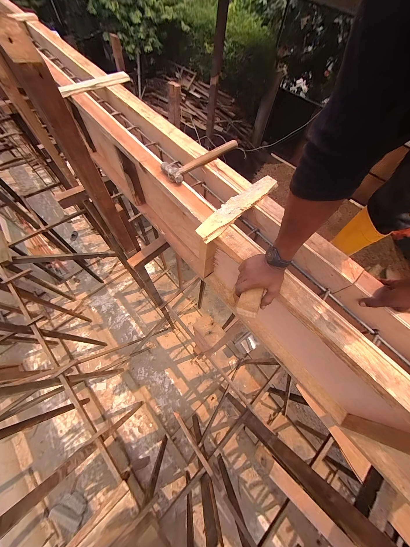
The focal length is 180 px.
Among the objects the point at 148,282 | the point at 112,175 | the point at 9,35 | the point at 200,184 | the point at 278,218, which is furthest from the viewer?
the point at 148,282

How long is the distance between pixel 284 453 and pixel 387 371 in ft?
2.80

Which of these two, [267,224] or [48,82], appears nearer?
[48,82]

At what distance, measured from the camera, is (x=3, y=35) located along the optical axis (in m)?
0.30

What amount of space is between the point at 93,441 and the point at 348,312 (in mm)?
1928

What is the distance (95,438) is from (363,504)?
1.68 m

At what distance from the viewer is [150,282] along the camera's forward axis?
1.28 m

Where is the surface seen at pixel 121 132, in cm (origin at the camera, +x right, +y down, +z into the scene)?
(-32.0, -54.4, 68.5)

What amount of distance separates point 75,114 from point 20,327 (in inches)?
69.24

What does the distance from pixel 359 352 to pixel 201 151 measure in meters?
0.79

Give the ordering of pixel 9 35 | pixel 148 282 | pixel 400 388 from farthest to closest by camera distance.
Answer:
pixel 148 282 → pixel 400 388 → pixel 9 35

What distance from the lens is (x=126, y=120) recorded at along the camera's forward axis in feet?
2.69

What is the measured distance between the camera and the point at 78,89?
2.577 feet

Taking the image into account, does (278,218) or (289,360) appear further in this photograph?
(289,360)

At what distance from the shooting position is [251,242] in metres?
0.52

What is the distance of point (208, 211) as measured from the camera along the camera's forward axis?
1.810 ft

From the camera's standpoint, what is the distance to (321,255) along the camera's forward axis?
505 mm

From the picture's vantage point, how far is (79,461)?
1.16 m

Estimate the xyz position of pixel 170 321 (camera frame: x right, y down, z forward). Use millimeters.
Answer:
(-481, 663, 2470)

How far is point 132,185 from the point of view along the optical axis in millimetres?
895

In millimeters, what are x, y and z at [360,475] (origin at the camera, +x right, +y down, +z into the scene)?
(1148, 1488, 1312)

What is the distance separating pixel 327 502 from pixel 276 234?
91.2 cm
